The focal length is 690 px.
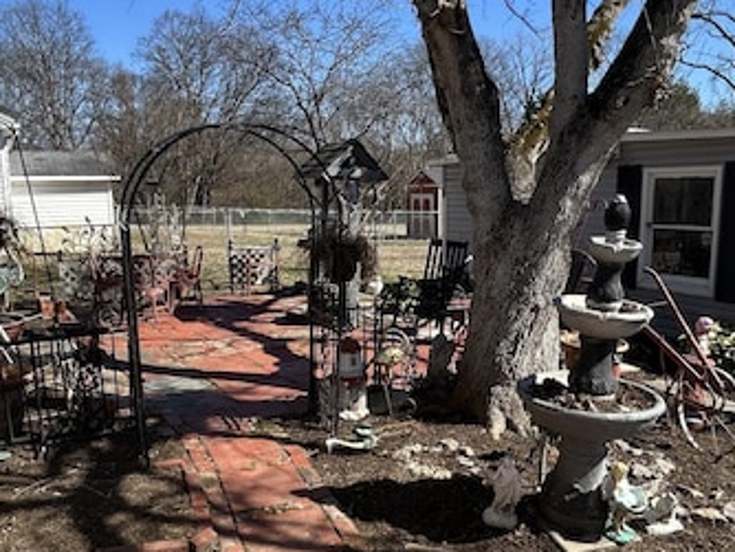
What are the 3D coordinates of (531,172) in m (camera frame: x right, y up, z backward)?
(1.30, 0.82, -5.56)

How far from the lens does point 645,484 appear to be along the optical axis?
166 inches

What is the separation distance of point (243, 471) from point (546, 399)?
2073 millimetres

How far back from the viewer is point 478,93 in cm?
502

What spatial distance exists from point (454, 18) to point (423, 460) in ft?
9.97

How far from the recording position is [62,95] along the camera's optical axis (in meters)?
34.4

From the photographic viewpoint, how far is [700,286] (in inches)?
329

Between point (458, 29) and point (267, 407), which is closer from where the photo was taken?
point (458, 29)

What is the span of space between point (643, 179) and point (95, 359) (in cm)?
667

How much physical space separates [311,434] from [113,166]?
21.8 m

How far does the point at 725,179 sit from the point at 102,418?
694 cm

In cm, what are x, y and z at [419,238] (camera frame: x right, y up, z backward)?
(221, 157, -2970)

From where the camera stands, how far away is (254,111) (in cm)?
2702

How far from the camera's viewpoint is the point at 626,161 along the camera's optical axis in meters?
8.77

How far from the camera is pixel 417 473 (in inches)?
176

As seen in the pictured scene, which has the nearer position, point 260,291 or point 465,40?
point 465,40

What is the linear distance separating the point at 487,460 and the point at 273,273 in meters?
9.17

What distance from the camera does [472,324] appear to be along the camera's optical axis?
5.34m

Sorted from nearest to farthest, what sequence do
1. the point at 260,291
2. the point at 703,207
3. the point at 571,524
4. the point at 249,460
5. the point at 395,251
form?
1. the point at 571,524
2. the point at 249,460
3. the point at 703,207
4. the point at 260,291
5. the point at 395,251

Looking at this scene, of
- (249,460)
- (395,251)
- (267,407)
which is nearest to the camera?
(249,460)

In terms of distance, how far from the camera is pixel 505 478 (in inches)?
145

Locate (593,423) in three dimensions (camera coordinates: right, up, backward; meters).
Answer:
(1.13, -0.74, -3.46)

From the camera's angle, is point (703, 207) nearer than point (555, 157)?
No
